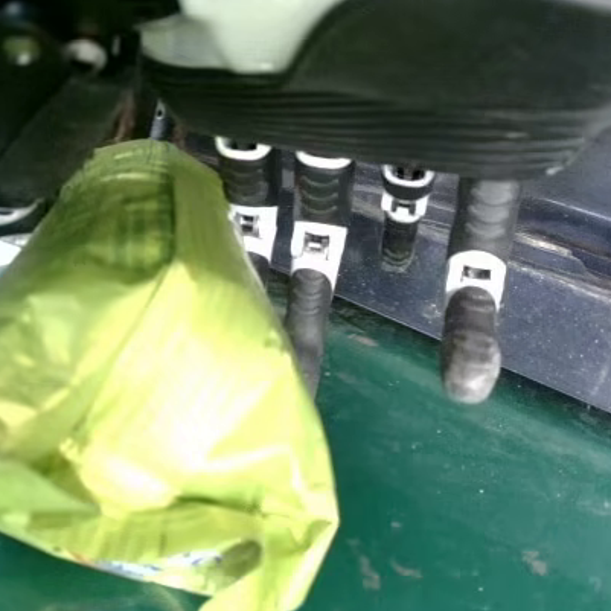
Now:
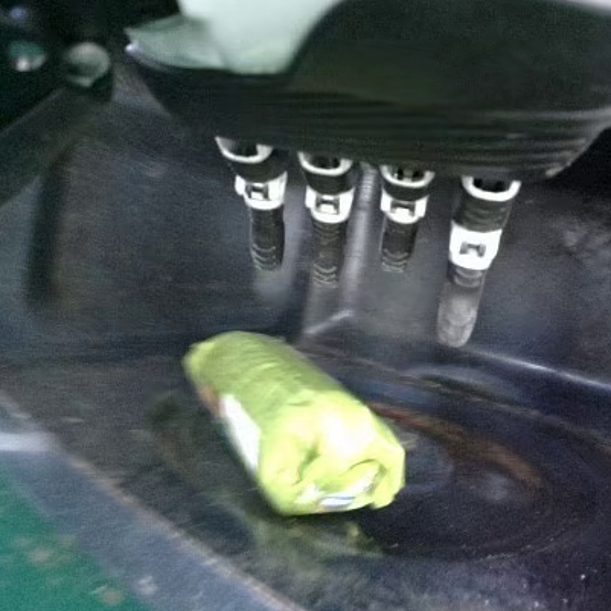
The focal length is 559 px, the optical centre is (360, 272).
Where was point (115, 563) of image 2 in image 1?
[396, 302]
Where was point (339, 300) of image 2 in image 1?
hidden
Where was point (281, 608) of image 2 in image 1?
[602, 298]
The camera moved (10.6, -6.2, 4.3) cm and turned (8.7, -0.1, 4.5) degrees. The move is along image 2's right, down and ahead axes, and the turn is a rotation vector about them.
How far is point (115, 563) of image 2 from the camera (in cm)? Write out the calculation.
In image 1: (396, 302)
Lens distortion: too large to triangulate
Depth by eye ≈ 17.4 cm
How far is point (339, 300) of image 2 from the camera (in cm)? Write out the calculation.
In image 1: hidden, so can't triangulate
Depth by eye ≈ 49.9 cm
